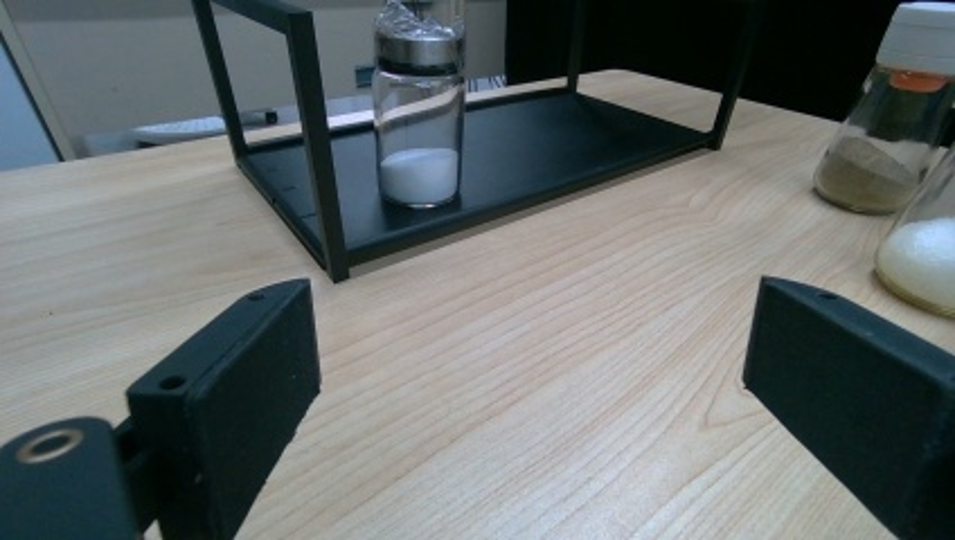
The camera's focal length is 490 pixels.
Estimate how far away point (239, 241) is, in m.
0.32
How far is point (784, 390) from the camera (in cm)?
8.8
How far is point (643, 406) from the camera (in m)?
0.21
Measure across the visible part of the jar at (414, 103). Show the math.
Physical size ≈ 5.6 cm
Edge pixels: (375, 103), (462, 103)
Size in the image = 462 - 375 = 87 px
